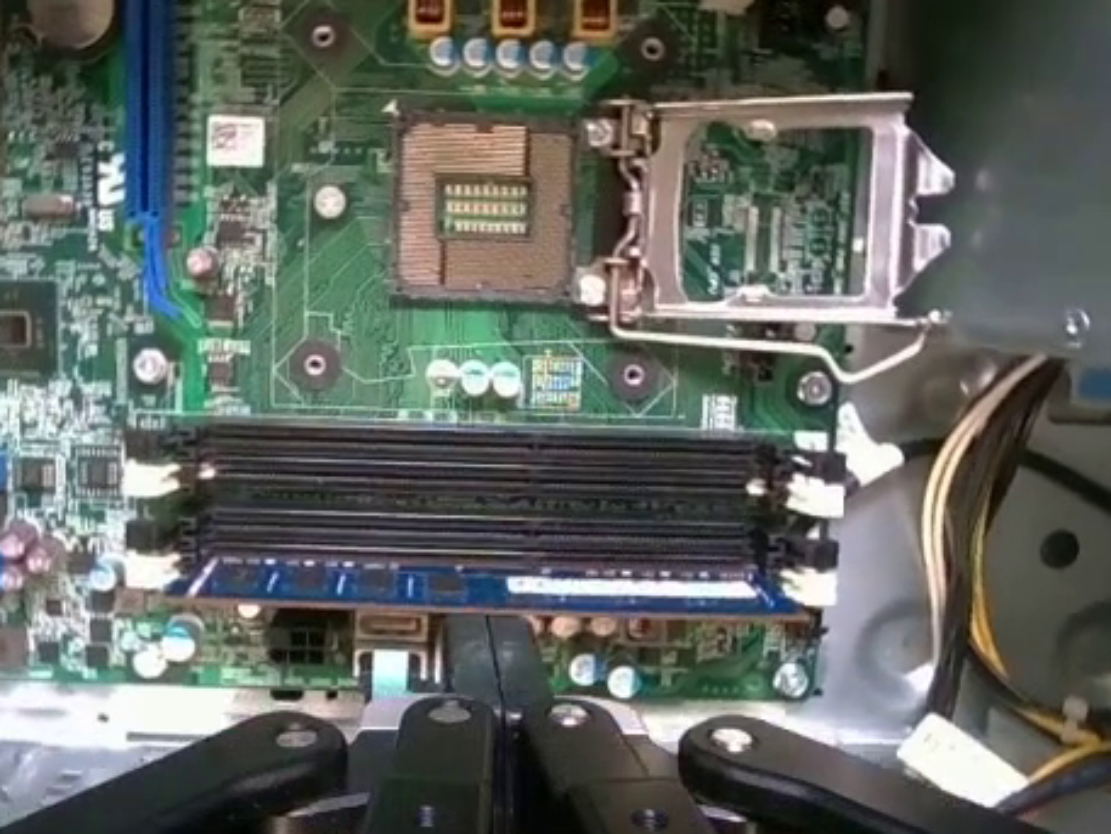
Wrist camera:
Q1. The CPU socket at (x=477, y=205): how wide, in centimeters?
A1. 4.0 centimeters

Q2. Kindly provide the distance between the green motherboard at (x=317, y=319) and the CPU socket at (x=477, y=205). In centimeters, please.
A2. 4.6 centimeters

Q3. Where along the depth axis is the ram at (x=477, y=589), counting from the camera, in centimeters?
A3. 21.2 centimeters

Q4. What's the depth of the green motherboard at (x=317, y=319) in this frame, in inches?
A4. 8.9 inches

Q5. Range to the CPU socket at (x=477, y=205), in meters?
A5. 0.222 meters

